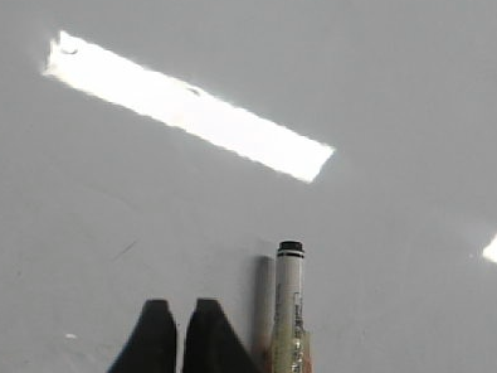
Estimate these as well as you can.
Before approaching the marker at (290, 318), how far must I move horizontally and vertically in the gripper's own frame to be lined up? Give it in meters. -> 0.059 meters right, 0.117 meters down
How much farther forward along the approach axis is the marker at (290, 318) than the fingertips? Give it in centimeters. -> ~18.1 centimeters
